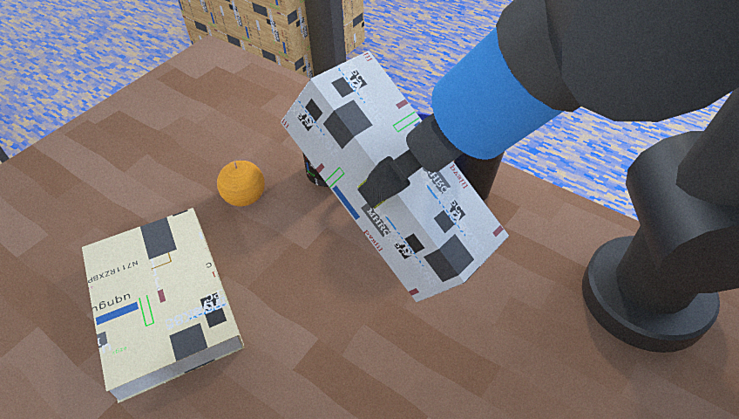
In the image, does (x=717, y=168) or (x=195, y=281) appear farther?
(x=195, y=281)

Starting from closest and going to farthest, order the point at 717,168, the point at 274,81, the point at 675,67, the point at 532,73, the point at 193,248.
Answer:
the point at 675,67 < the point at 532,73 < the point at 717,168 < the point at 193,248 < the point at 274,81

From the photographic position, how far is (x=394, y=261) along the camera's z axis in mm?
488

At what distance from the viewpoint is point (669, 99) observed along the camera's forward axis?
0.282 m

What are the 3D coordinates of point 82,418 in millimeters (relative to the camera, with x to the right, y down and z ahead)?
(-293, 213, 551)

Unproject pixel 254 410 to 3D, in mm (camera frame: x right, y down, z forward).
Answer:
(-117, 205, 551)

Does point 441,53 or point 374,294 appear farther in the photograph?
point 441,53

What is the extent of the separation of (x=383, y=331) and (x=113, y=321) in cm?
29.5

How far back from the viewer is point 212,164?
788 millimetres

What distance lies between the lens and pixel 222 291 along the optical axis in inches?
24.03

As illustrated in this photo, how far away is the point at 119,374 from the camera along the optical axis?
1.796 feet

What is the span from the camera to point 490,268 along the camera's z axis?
0.656 meters

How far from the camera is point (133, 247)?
25.72 inches

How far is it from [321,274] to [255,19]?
1821 millimetres

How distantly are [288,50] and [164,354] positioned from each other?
6.030 ft

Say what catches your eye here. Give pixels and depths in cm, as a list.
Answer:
- book [158,305]: 60.0 cm

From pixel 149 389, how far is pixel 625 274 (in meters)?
0.520

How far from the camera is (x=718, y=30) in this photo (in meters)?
0.251
